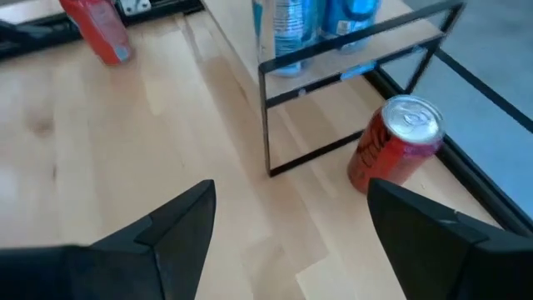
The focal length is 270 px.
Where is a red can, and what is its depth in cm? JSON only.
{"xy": [398, 143], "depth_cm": 24.2}
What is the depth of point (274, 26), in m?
0.198
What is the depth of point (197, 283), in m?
0.087
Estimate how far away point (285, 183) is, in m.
0.348
